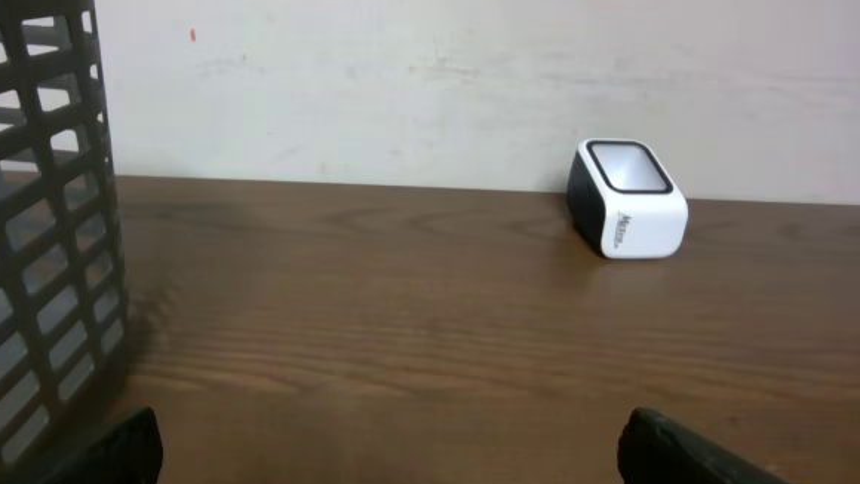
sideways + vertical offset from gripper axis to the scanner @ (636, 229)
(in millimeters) Right 237 millimeters, down 100 millimeters.
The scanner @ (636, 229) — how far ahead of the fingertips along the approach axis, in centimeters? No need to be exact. 36 centimeters.
